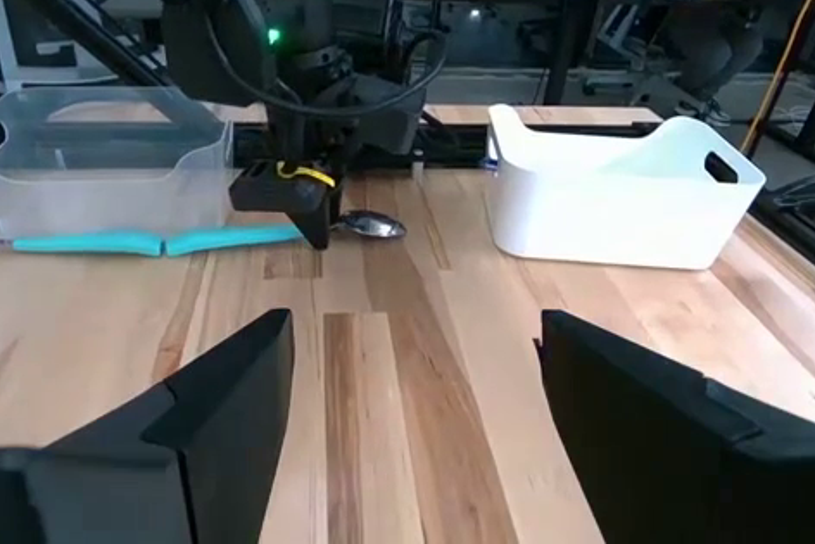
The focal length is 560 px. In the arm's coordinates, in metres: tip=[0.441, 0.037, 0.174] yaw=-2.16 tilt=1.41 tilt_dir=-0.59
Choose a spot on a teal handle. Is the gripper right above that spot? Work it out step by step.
Teal handle: at (92, 242)
Spot straight below the gripper: below the image
Offset right in the image ≈ -0.215 m
Offset up in the image ≈ 0.273 m
Image right, in the arm's axes = (cos(yaw), sin(yaw)) = (cos(-2.16), sin(-2.16)) = (-0.556, -0.831)
Image up, in the arm's axes = (-sin(yaw), cos(yaw)) = (0.831, -0.556)
Move = offset right × image right + offset up × image up = -0.215 × (-0.556, -0.831) + 0.273 × (0.831, -0.556) = (0.346, 0.027) m
Target = tip + move = (0.441, 0.037) + (0.346, 0.027) = (0.787, 0.064) m
Distance to move = √(0.346² + 0.027²) = 0.347 m
Lined up (within 0.02 m)? 0.347 ≥ 0.02, so no
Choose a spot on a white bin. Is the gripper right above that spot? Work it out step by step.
White bin: at (603, 199)
Spot straight below the gripper: below the image
Offset right in the image ≈ 0.164 m
Offset up in the image ≈ 0.283 m
Image right, in the arm's axes = (cos(yaw), sin(yaw)) = (cos(-2.16), sin(-2.16)) = (-0.556, -0.831)
Image up, in the arm's axes = (-sin(yaw), cos(yaw)) = (0.831, -0.556)
Move = offset right × image right + offset up × image up = 0.164 × (-0.556, -0.831) + 0.283 × (0.831, -0.556) = (0.144, -0.294) m
Target = tip + move = (0.441, 0.037) + (0.144, -0.294) = (0.585, -0.257) m
Distance to move = √(0.144² + (-0.294)²) = 0.327 m
Lined up (within 0.02 m)? 0.327 ≥ 0.02, so no
